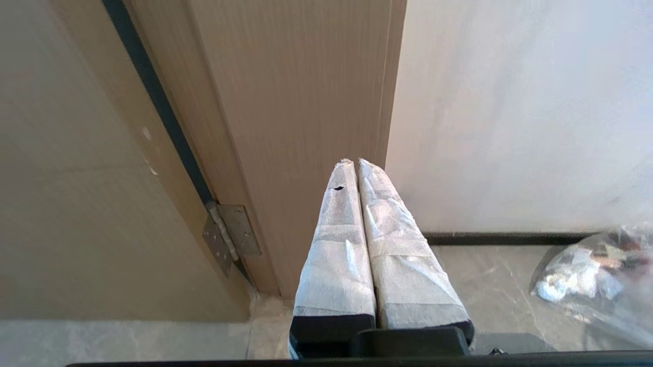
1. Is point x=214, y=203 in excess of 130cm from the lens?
no
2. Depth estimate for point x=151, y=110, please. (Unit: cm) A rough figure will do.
36cm, roughly.
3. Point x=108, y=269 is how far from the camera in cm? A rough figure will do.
Around 54cm.
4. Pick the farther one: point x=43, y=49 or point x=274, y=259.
Point x=274, y=259.
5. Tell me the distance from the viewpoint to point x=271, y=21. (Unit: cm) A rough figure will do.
It's about 30cm away.
